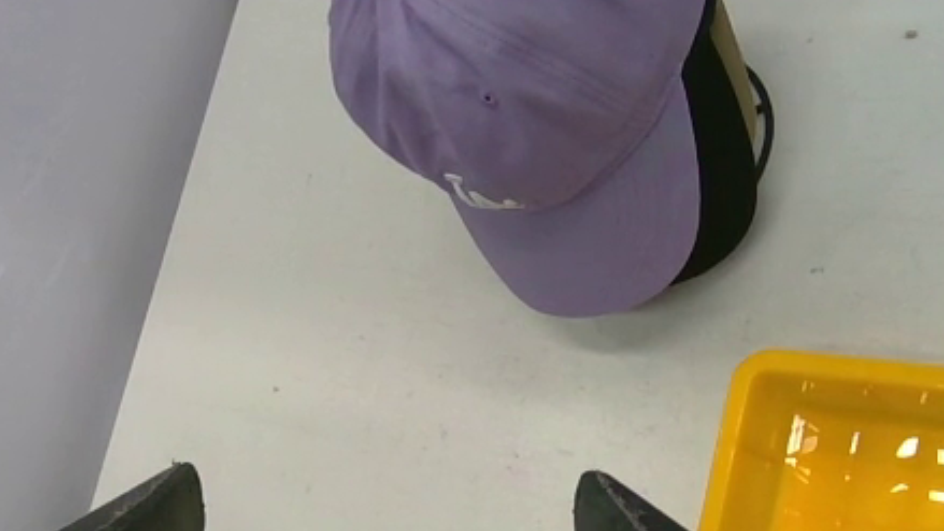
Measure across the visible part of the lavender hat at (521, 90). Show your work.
Physical size ≈ 16.9 cm
Edge pixels: (338, 90), (682, 90)
Size in pixels = 682 - 338 = 344 px
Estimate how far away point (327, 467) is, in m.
0.69
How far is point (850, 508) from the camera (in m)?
0.43
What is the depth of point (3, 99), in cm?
82.7
